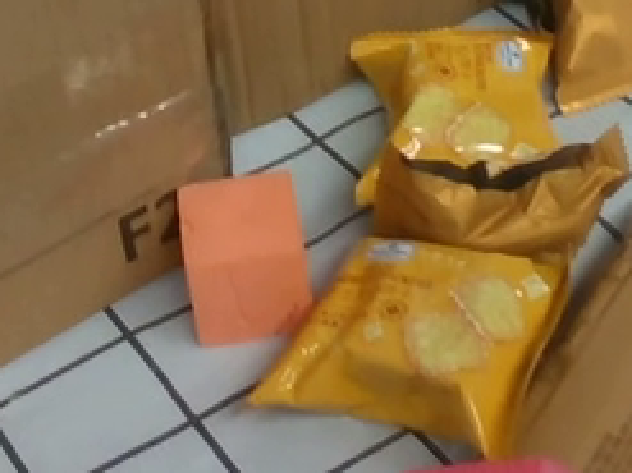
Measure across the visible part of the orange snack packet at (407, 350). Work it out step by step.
True size ≈ 5.2 cm
Opposite edges: (392, 422), (431, 247)
Apparent size = √((431 − 392)² + (422 − 247)²) = 179 px
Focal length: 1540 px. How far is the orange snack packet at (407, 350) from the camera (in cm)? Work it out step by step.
Distance from the camera = focal length × true size / apparent size = 1540 × 5.2 / 179 = 44.7 cm
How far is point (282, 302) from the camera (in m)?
0.472
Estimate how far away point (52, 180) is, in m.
0.446
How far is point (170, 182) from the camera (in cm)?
47.9
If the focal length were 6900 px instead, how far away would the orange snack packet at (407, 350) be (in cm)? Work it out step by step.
Distance from the camera = focal length × true size / apparent size = 6900 × 5.2 / 179 = 200.4 cm
